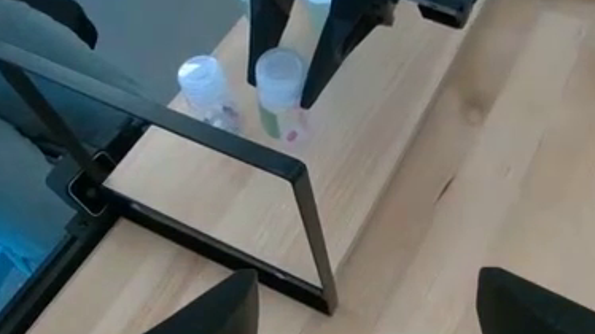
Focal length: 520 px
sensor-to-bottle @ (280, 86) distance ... 31.0 cm
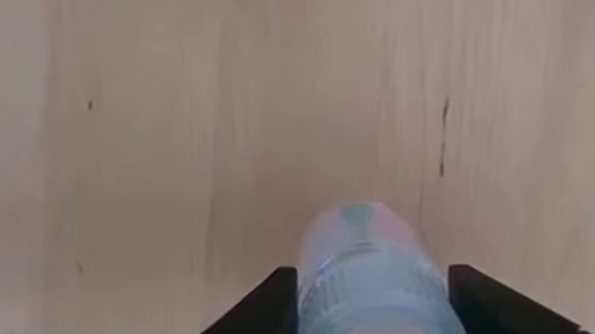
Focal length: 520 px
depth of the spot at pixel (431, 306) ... 8.5 cm
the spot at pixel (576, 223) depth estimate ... 14.6 cm
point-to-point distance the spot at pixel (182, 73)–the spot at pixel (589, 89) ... 12.0 cm
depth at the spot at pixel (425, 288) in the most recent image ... 8.9 cm
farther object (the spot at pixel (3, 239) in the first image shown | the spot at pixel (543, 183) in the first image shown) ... The spot at pixel (3, 239) in the first image shown
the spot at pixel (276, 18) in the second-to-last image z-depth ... 32.3 cm
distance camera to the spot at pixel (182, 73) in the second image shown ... 15.3 cm
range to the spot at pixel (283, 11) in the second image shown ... 15.1 cm
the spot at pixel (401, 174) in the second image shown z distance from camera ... 14.9 cm
